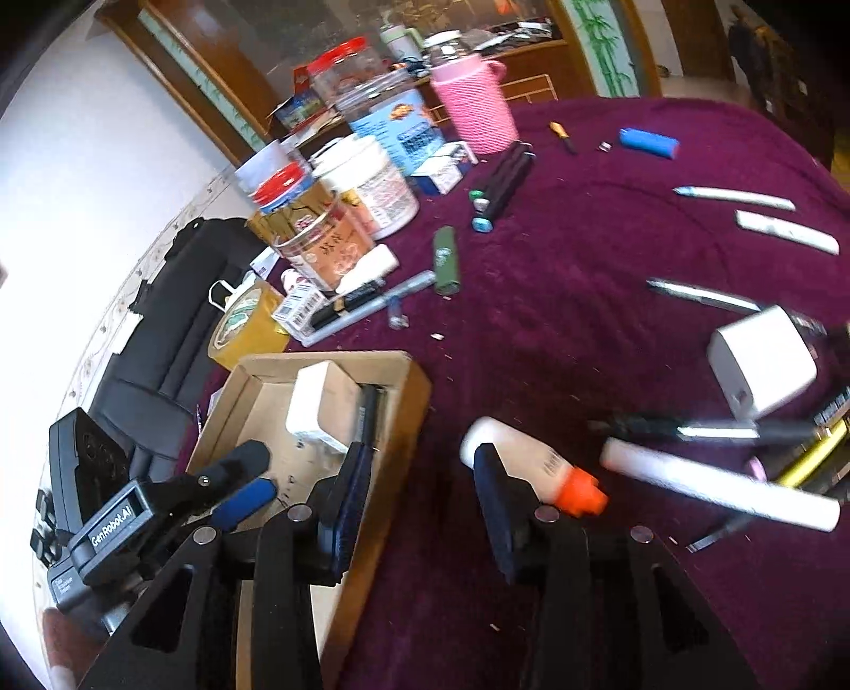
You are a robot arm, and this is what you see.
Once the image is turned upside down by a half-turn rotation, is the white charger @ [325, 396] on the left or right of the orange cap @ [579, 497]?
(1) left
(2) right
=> (2)
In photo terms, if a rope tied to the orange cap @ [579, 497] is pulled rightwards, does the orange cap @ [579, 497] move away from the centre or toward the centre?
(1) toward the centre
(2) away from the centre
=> (2)
